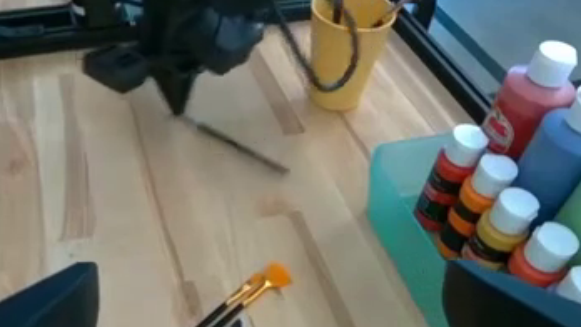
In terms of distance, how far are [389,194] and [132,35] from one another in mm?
388

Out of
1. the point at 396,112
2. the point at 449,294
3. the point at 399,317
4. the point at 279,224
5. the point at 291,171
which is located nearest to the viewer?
the point at 449,294

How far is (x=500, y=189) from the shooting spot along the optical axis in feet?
1.334

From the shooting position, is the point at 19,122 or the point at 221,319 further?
the point at 19,122

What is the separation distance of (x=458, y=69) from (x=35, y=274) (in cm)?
49.6

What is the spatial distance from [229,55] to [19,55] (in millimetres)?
299

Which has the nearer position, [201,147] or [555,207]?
[555,207]

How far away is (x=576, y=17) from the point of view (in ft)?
8.441

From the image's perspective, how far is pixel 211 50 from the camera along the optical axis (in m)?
0.458

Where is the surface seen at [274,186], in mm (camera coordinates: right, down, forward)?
(-16, 21, 508)

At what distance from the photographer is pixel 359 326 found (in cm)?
41.6

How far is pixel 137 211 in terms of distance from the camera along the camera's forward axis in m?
0.467

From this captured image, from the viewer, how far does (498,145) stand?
0.447m

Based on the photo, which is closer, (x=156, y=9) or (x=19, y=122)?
(x=156, y=9)

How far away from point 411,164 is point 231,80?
237 mm

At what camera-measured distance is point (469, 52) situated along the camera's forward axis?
7.519 feet

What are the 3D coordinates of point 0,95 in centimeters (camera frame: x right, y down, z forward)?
(-30.9, -7.3, 55.4)

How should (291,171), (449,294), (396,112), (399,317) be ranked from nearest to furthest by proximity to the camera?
(449,294) < (399,317) < (291,171) < (396,112)

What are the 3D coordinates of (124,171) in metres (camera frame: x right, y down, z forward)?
(-0.157, 0.007, 0.499)

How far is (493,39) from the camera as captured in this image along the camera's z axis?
2384 millimetres

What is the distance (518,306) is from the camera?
8.8 cm

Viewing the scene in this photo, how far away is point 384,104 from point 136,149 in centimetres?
27.5

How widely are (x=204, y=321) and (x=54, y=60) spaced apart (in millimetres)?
378
